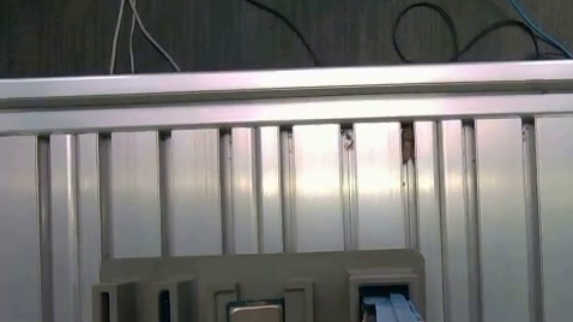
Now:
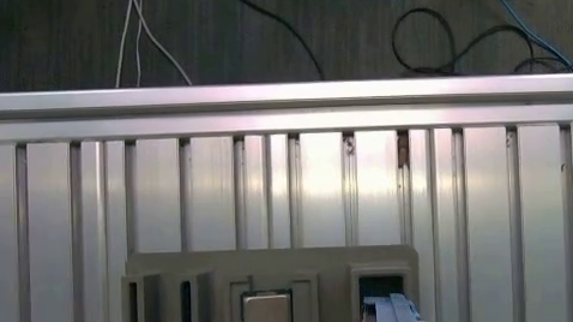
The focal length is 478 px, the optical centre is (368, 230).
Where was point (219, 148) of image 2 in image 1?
[204, 142]
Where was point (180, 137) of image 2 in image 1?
[160, 130]
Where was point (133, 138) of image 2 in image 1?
[108, 131]
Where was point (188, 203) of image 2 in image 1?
[170, 203]
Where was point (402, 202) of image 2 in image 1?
[406, 201]
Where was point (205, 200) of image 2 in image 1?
[188, 199]
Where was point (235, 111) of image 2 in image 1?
[221, 100]
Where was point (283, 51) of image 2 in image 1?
[281, 46]
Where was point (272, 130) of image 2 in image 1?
[262, 122]
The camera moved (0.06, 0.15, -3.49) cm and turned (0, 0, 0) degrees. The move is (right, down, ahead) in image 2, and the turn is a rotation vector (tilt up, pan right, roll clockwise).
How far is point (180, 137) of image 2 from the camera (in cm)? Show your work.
Same point in image 1: (160, 130)
Lens distortion: small
Without the rotation = (160, 130) rotated by (0, 0, 0) degrees = (160, 130)
Disparity in x = 160 - 180 = -20 px
Pixels from centre = 160 - 368 = -208 px
Depth = (focal length · move right - pixels from centre · move ahead) / disparity = (478 · 0.06 - (-208) · (-3.49)) / (-20) = (28.68 - 725.92) / (-20) = -697.24 / (-20) = 34.9 cm
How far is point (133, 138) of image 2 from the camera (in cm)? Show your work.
Same point in image 1: (108, 131)
Lens distortion: small
Without the rotation = (108, 131) rotated by (0, 0, 0) degrees = (108, 131)
Disparity in x = 108 - 133 = -25 px
Pixels from centre = 108 - 368 = -260 px
Depth = (focal length · move right - pixels from centre · move ahead) / disparity = (478 · 0.06 - (-260) · (-3.49)) / (-25) = (28.68 - 907.4) / (-25) = -878.72 / (-25) = 35.1 cm
